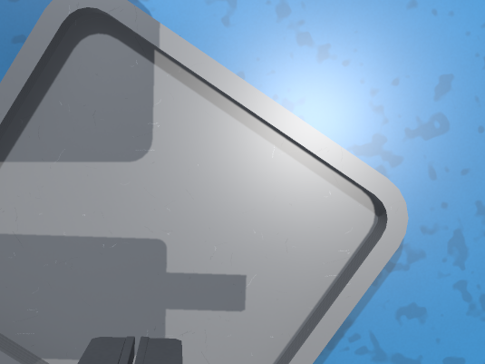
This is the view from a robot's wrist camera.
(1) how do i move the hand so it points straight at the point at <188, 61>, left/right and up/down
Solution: I'd say 0.9 cm right and 5.8 cm up.
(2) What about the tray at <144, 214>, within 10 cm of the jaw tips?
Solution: yes
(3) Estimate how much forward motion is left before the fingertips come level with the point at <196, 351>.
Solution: 8.0 cm in the pointing direction.
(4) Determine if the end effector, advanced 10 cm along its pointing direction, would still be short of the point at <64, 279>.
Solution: no
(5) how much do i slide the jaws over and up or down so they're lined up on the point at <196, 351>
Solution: Correction is 1.1 cm right and 4.0 cm down.
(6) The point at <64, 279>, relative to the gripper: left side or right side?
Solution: The answer is left.
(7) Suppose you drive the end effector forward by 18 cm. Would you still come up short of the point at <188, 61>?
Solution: no
